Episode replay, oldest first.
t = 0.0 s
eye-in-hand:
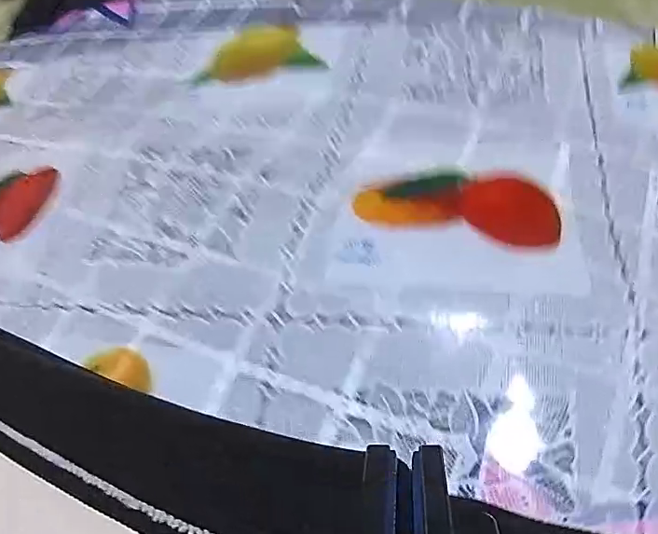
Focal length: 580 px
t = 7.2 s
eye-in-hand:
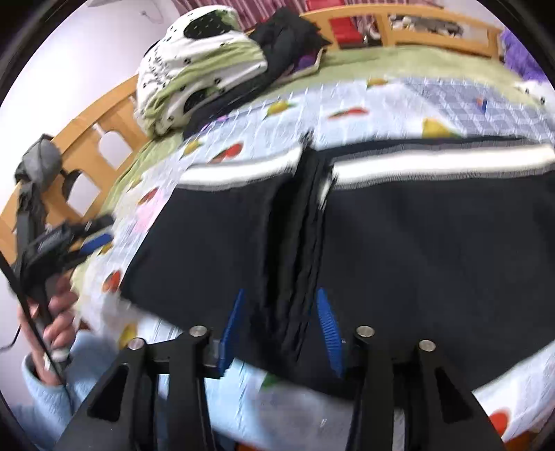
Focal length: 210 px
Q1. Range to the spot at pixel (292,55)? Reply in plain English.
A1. It's roughly 0.515 m from the lens.

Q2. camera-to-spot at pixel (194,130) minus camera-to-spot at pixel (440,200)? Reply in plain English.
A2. Close to 0.431 m.

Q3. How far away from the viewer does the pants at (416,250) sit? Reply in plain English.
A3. Maybe 0.152 m.

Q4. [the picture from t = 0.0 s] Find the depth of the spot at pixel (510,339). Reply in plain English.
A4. Roughly 0.182 m.

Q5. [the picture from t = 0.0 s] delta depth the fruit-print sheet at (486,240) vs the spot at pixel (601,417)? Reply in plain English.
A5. The fruit-print sheet at (486,240) is 0.053 m farther back.

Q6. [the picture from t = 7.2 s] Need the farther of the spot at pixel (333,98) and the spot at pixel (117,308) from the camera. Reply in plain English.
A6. The spot at pixel (333,98) is the more distant one.

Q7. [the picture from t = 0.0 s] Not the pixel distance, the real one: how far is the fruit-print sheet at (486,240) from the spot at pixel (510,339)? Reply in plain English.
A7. Roughly 0.045 m.

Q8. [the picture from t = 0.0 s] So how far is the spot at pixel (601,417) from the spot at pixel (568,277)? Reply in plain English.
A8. Best guess: 0.056 m.

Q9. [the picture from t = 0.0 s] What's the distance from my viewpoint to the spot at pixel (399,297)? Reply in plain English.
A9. Looks like 0.200 m.

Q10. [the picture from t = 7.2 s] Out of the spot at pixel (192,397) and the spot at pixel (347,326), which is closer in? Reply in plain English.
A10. the spot at pixel (192,397)

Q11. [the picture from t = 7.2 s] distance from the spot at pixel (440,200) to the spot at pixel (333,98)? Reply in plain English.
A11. It's about 0.338 m.

